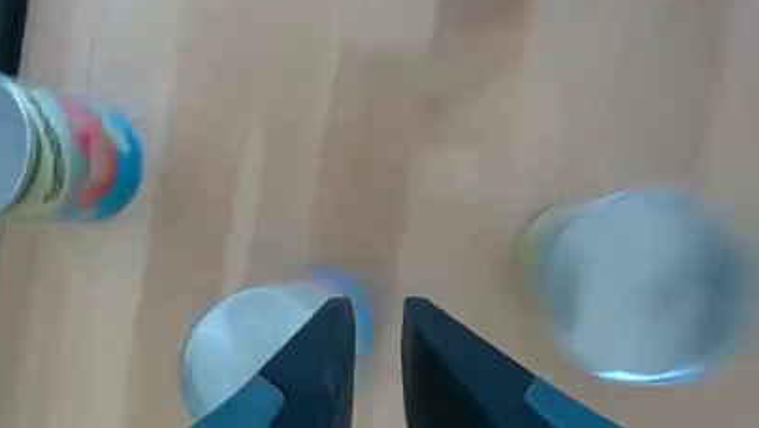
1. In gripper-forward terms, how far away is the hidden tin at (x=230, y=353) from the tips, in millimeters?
It's 109 millimeters.
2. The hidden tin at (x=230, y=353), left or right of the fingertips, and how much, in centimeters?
About 4.5 centimeters to the left.
